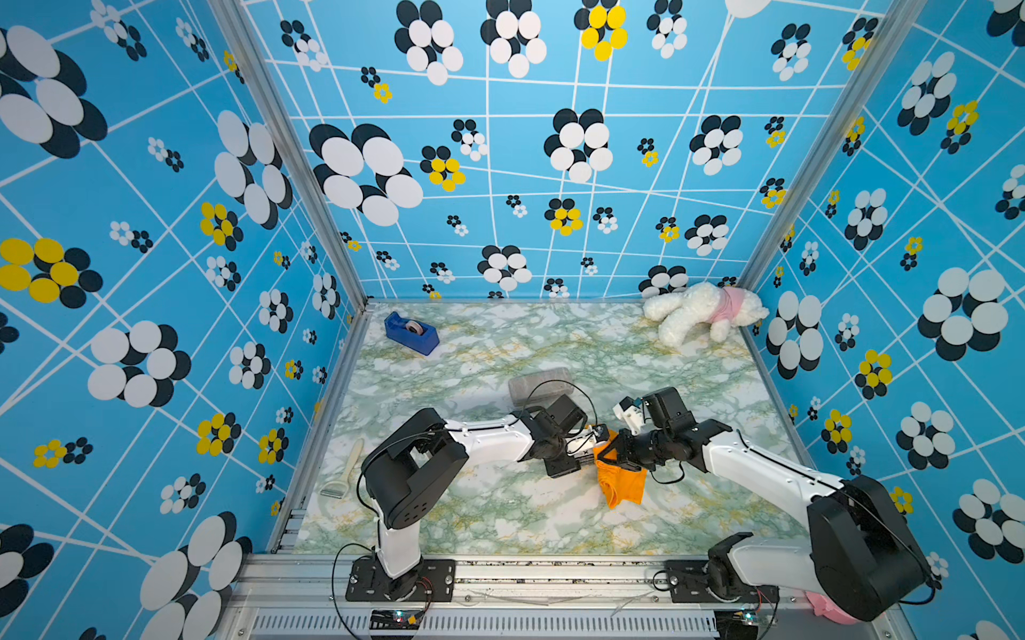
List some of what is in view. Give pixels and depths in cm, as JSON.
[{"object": "aluminium front rail", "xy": [289, 597], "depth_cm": 74.8}, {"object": "white plush toy pink shirt", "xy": [722, 307], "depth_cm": 107.6}, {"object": "blue tape dispenser", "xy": [421, 338], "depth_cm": 106.4}]
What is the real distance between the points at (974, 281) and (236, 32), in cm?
130.4
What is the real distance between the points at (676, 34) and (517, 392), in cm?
81.4
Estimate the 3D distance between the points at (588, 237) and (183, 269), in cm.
87.8
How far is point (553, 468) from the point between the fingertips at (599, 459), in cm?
10.6
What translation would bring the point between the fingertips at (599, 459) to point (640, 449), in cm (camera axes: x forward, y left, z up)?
-9.0, -6.2, 4.8
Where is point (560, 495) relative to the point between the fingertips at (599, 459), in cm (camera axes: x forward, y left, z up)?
1.7, 8.2, -8.5
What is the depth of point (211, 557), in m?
0.702
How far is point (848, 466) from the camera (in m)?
0.842
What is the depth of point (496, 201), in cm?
101.8
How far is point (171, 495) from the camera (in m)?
0.618
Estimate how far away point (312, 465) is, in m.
0.924
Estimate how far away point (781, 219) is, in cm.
101.0
